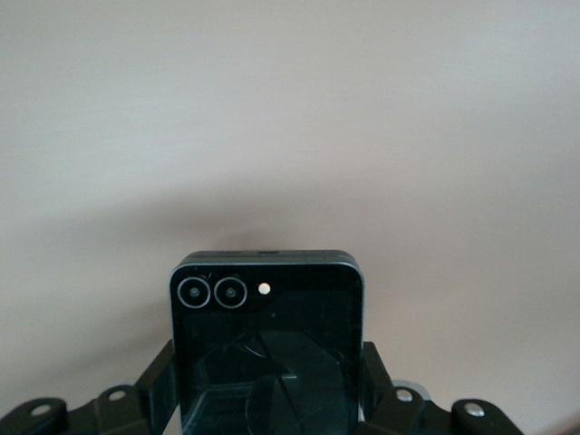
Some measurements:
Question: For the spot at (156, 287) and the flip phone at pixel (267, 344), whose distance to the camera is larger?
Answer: spot at (156, 287)

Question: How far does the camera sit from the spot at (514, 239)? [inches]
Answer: 11.7

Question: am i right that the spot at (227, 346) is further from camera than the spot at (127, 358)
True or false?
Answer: False.

